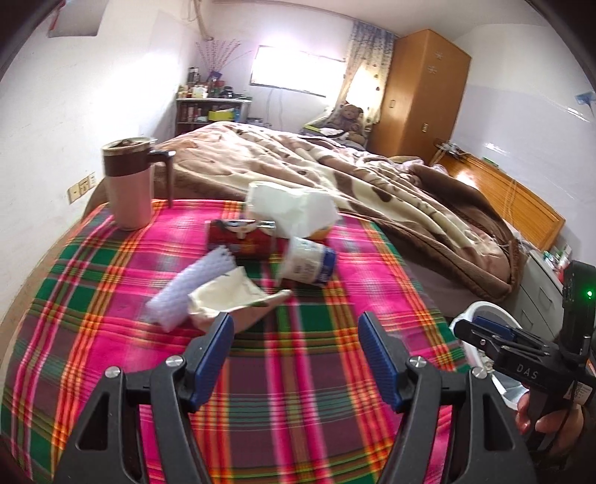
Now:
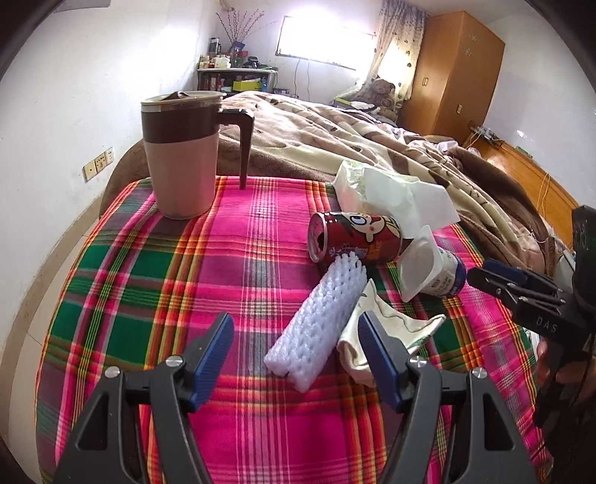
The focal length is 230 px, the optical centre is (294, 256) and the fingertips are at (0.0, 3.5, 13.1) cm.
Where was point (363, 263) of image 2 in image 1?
[234, 254]
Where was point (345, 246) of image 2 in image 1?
[221, 242]
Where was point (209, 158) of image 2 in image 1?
[145, 187]
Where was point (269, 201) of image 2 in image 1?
[191, 217]
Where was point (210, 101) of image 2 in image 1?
[144, 147]
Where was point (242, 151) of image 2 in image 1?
[165, 181]
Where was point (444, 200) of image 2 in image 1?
[328, 204]
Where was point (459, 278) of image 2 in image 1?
[328, 266]
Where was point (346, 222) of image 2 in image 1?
[221, 225]
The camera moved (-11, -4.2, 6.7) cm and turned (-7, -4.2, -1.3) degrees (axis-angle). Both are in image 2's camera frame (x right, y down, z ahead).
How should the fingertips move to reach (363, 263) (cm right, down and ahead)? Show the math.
Same point in image 1: (234, 254)
Lens distortion: small
Corrected for the turn = (234, 254) rotated by (7, 4.2, 1.3) degrees = (252, 225)
Parallax in x = 252 − 363 = -111 px
Pixels from centre = 252 − 294 = -42 px
Depth = (focal length × move right − pixels from centre × move ahead) ÷ parallax = (230 × (-11) − (-42) × 6.7) ÷ (-111) = (-2530 − (-281.4)) ÷ (-111) = -2248.6 ÷ (-111) = 20.3 cm
Right of the camera = (x − centre x) × depth ÷ focal length = (363 − 294) × 20.3 ÷ 230 = 6.1 cm
Down from the camera = (y − centre y) × depth ÷ focal length = (263 − 256) × 20.3 ÷ 230 = 0.6 cm
From the fingertips = (right, down, depth) − fingertips = (6.1, 0.6, 20.3) − (0.0, 3.5, 13.1) = (6.1, -2.9, 7.2) cm
Is that point where the fingertips would close? no
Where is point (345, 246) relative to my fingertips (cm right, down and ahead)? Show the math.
Same point in image 1: (221, 242)
Lens distortion: small
Corrected for the turn = (221, 242) rotated by (7, 4.2, 1.3) degrees = (239, 213)
Parallax in x = 239 − 345 = -106 px
Pixels from centre = 239 − 294 = -55 px
Depth = (focal length × move right − pixels from centre × move ahead) ÷ parallax = (230 × (-11) − (-55) × 6.7) ÷ (-106) = (-2530 − (-368.5)) ÷ (-106) = -2161.5 ÷ (-106) = 20.4 cm
Right of the camera = (x − centre x) × depth ÷ focal length = (345 − 294) × 20.4 ÷ 230 = 4.5 cm
Down from the camera = (y − centre y) × depth ÷ focal length = (246 − 256) × 20.4 ÷ 230 = -0.9 cm
From the fingertips = (right, down, depth) − fingertips = (4.5, -0.9, 20.4) − (0.0, 3.5, 13.1) = (4.5, -4.4, 7.3) cm
Is that point where the fingertips would close? no
